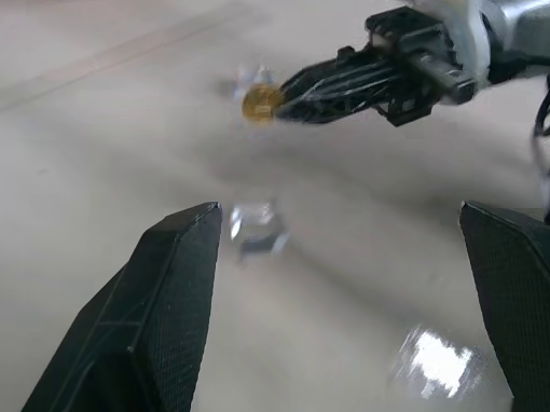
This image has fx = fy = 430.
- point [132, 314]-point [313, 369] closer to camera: point [132, 314]
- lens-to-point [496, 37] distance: 22.8 cm
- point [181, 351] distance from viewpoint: 7.3 cm
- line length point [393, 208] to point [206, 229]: 24.6 cm
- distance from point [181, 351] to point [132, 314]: 1.5 cm
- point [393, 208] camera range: 31.6 cm
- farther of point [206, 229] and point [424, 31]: point [424, 31]
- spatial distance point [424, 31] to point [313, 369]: 18.9 cm
